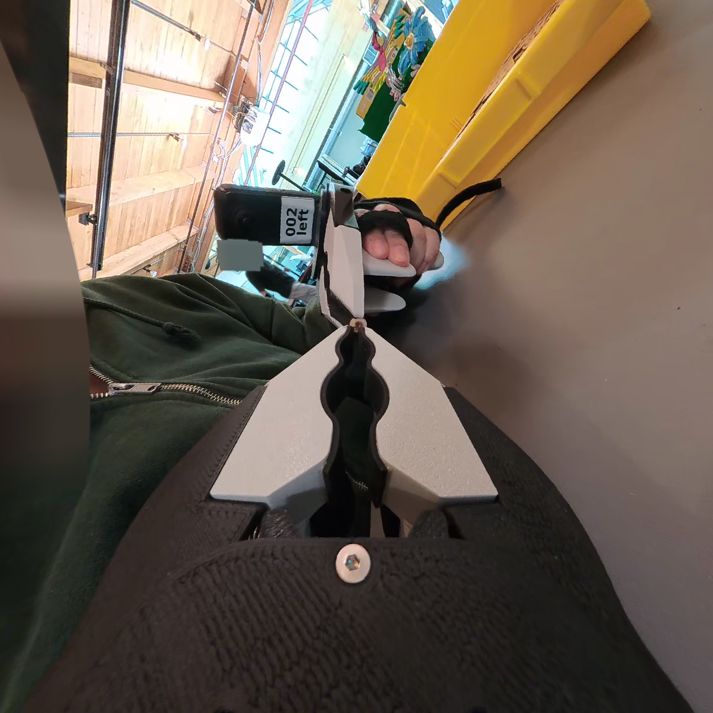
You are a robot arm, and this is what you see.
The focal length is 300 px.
Tell me the distance from the viewpoint to the yellow bin located at column 501, row 96. [cm] No need to be exact.
21 centimetres.
Estimate the extra distance from the camera to the spot at pixel column 76, row 182 compared with the spot at pixel column 3, row 698. [cm] No need to be exact.
316 centimetres.
Which of the two, the spot at pixel column 38, row 87 or the spot at pixel column 135, row 435, is further from the camera?
The spot at pixel column 38, row 87.
Am I right that the spot at pixel column 254, row 124 is closer to the camera than the spot at pixel column 292, row 216, or not? (Y/N)
N.
